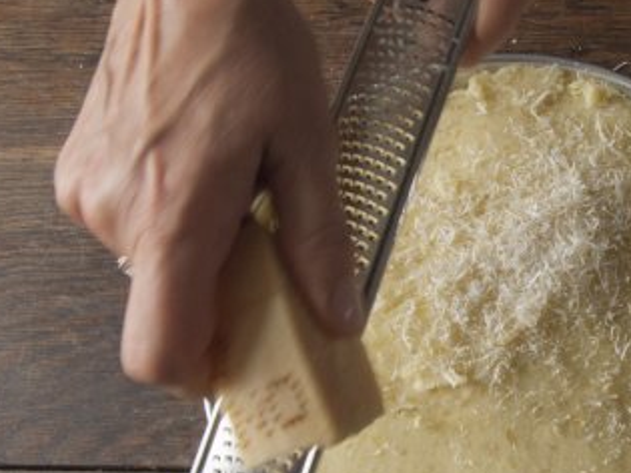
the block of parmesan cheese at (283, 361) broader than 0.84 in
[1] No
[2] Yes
[2]
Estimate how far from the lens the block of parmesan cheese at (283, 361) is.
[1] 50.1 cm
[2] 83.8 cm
[1]
